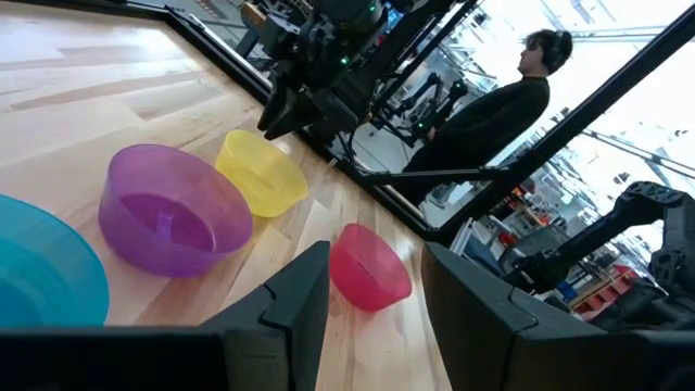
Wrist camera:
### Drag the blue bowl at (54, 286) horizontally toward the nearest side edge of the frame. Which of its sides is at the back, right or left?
right

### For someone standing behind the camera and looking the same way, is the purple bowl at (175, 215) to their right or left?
left

